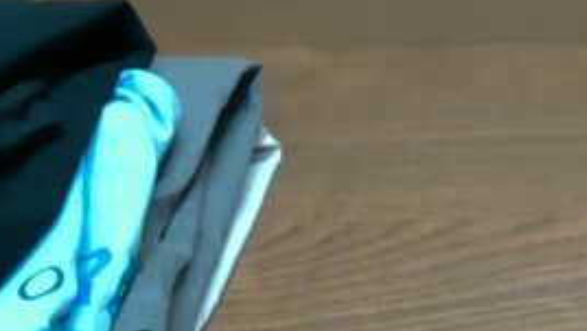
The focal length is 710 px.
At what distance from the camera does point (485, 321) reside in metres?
0.329

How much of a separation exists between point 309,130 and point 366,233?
12.5cm

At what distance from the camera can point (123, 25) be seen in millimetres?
383

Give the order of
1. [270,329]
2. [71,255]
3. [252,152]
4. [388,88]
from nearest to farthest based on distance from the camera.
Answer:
[71,255], [270,329], [252,152], [388,88]

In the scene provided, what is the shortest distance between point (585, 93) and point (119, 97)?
1.114ft

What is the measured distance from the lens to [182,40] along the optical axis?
2.079ft

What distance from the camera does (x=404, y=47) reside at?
607 mm

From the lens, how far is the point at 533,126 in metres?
0.477

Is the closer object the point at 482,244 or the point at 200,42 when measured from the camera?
the point at 482,244

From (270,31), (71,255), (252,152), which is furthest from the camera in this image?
(270,31)

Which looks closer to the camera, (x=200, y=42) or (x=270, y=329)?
(x=270, y=329)

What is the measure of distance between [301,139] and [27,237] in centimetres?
24.0

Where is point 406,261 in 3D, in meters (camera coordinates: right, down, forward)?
(0.060, 0.051, 0.371)

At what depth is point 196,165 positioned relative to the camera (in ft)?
1.184

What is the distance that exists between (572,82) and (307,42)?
226 mm

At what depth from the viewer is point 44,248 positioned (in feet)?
0.894

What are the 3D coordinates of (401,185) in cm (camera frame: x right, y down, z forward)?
(6.7, 1.2, 43.1)

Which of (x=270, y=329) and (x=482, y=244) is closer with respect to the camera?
(x=270, y=329)

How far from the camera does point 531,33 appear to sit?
1.927 feet

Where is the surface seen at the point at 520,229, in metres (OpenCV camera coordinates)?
(0.126, 0.036, 0.383)

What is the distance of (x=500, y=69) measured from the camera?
0.555 metres

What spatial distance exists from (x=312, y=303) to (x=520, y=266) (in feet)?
0.357

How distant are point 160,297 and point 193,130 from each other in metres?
0.106
